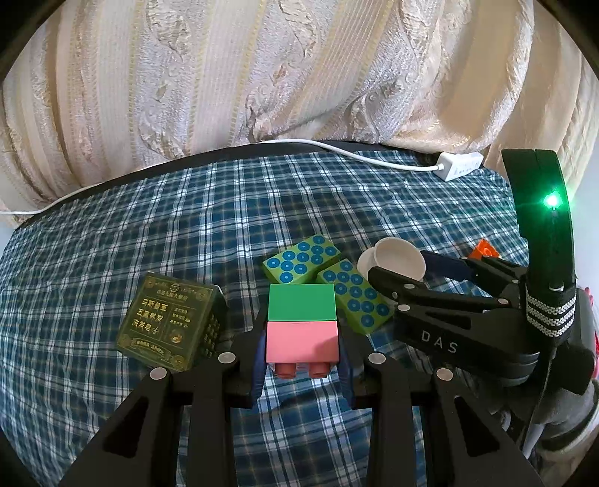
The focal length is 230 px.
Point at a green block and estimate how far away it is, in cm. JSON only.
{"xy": [302, 301], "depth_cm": 10.6}
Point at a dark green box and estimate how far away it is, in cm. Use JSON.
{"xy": [171, 325], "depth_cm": 12.4}
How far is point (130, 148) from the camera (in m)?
0.265
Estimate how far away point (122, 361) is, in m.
0.127
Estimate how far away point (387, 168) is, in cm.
32.6
